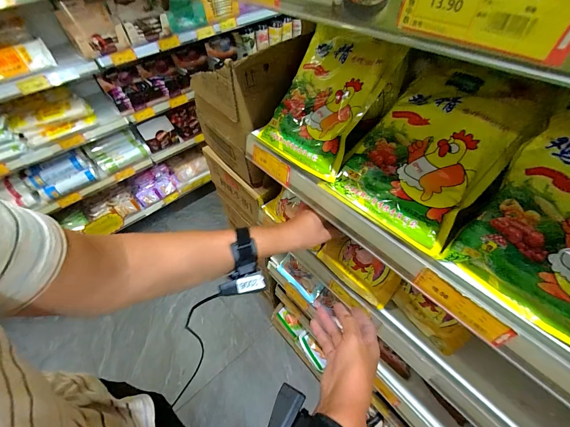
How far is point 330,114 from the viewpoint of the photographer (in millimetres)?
388

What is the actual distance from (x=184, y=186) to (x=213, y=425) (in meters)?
1.236

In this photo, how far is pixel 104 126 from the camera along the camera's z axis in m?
1.224

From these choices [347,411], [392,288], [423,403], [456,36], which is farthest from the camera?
[423,403]

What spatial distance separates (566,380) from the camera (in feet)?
0.796

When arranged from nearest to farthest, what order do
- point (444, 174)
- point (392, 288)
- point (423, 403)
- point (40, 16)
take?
point (444, 174), point (392, 288), point (423, 403), point (40, 16)

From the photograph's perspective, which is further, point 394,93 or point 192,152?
point 192,152

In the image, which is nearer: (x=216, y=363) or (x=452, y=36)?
(x=452, y=36)

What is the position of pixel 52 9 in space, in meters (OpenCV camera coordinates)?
(-0.957, -0.839, 1.084)

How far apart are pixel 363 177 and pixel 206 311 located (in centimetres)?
104.6

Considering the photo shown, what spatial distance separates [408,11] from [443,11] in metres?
0.023

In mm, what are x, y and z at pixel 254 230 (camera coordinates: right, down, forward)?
(-47, 26, 404)

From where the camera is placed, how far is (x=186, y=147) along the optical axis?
1.545 m

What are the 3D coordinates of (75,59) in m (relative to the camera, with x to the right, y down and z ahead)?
(-0.880, -0.647, 1.111)

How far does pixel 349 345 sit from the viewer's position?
329mm

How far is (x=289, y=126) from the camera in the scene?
42.2 cm

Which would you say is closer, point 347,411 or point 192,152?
point 347,411

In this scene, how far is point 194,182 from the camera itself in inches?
65.97

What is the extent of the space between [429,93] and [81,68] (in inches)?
52.73

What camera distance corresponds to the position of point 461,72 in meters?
0.353

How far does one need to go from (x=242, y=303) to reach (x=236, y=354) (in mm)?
212

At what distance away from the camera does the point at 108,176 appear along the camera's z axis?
1350mm

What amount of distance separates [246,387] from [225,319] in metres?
0.281
